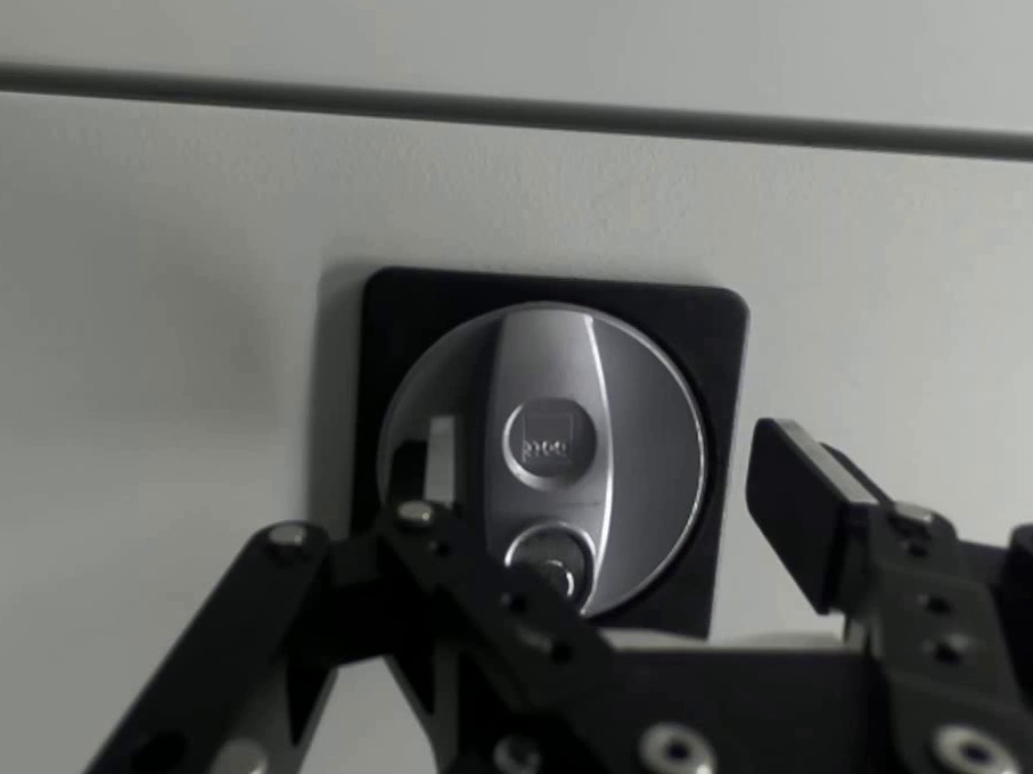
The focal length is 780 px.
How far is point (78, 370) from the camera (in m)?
0.177
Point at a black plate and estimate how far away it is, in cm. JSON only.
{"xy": [707, 324], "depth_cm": 17.4}
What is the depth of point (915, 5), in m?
0.176
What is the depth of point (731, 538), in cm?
18.6
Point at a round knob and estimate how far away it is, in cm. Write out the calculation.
Position in the image: (549, 438)
Edge pixels: (417, 360), (695, 520)
Apparent span = sqrt((695 - 417)**2 + (520 - 360)**2) = 321 px
True span ~ 7.3 cm
Depth = focal length * true span / apparent span = 780 * 7.3 / 321 = 17.7 cm
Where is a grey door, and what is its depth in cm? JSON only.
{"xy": [934, 283], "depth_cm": 18.1}
